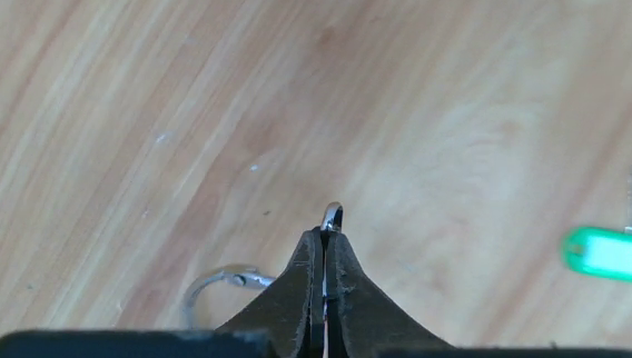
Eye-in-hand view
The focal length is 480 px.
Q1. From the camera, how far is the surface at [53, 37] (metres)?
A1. It's 0.198 metres away.

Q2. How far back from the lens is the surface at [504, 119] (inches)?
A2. It's 8.3 inches away.

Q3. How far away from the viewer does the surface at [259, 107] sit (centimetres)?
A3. Estimated at 20.5 centimetres.

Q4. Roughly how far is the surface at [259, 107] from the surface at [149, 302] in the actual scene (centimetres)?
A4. That's roughly 9.6 centimetres.

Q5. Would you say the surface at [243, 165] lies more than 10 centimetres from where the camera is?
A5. Yes

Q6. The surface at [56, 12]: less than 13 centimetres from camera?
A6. No

